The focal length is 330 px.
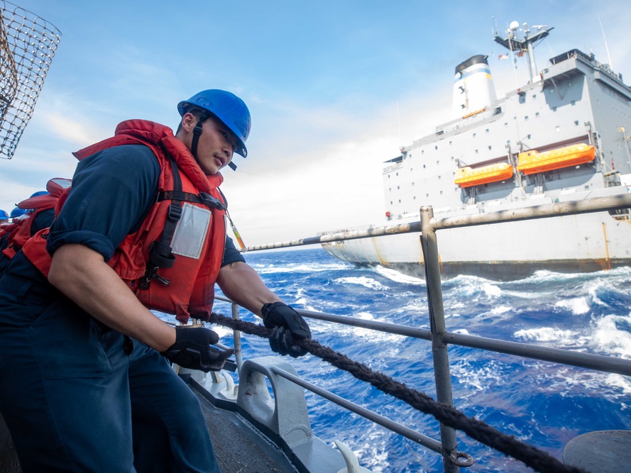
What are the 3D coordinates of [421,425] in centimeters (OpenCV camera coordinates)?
(178, 319, 564)

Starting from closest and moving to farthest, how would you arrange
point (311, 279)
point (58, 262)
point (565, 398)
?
point (58, 262) < point (565, 398) < point (311, 279)

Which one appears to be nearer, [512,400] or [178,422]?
[178,422]

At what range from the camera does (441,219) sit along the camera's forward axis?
1.48 m

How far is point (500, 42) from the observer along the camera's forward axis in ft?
94.4

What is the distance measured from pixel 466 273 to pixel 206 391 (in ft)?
71.8

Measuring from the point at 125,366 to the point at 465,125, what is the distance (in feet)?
95.7

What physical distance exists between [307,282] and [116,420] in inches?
976

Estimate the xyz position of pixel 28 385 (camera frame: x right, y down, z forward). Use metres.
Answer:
(-0.87, 0.45, 1.00)

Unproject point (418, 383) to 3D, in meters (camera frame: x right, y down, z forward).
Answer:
(2.25, 3.22, 7.32)

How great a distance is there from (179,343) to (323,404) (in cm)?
657

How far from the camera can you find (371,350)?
9564mm

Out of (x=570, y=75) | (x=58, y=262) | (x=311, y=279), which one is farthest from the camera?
(x=311, y=279)

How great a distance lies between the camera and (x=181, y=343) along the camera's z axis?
3.80 ft

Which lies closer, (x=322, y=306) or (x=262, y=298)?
(x=262, y=298)

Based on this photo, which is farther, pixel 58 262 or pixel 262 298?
pixel 262 298

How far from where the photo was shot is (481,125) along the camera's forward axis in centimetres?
2476

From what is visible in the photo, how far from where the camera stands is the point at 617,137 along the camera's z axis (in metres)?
21.7

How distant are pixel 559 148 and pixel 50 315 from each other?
26.5 m

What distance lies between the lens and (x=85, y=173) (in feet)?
3.49

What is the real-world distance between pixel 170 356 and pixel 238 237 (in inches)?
85.8

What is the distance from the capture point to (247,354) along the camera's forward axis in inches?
402

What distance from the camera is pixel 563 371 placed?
7.16m
